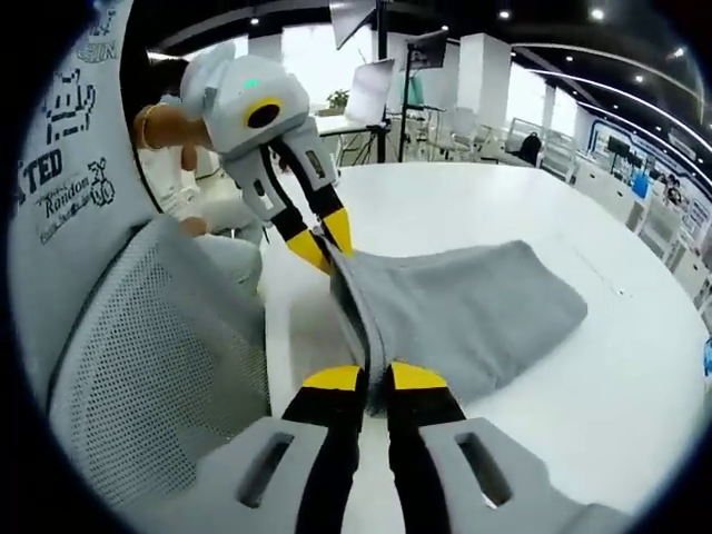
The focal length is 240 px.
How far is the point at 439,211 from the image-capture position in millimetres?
450

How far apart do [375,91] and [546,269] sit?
2.458 feet

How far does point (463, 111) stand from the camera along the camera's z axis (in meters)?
2.83

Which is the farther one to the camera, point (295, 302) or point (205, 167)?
point (205, 167)

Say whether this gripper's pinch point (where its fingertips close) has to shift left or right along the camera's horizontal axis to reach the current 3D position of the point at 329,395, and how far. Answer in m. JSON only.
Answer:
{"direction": "left", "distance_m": 0.026}

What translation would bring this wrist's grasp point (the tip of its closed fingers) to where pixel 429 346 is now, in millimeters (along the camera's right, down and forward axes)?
(48, 27, 79)

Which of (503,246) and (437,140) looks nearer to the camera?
(503,246)

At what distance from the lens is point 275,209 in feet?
0.57

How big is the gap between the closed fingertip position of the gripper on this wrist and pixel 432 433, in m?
0.07

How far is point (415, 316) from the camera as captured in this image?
234 mm

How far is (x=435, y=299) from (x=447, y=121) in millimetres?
3754

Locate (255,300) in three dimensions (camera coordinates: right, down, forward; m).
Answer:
(-0.136, 0.050, 0.261)

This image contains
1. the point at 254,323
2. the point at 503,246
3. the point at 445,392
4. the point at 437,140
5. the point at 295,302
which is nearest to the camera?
the point at 445,392

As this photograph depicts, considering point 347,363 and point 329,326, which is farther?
point 329,326

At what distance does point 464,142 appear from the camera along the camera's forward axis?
290.9cm

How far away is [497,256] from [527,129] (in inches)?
121.60

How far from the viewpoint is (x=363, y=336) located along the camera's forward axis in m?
0.13

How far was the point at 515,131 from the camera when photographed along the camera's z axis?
2.29 meters

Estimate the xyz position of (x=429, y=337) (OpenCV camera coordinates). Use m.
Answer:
(0.061, 0.076, 0.214)

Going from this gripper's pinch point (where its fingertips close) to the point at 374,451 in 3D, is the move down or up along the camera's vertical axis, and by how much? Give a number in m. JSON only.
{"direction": "down", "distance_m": 0.102}

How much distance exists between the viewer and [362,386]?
9.6 cm

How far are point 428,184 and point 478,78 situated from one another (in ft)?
14.03

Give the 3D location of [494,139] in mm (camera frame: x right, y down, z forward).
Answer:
(1985, -1873, 2937)

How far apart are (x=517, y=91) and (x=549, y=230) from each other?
16.858 ft

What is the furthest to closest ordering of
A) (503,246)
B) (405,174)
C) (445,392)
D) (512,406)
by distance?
(405,174) > (503,246) > (512,406) > (445,392)

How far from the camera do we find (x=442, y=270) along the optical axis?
286 mm

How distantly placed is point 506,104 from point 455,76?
1235 mm
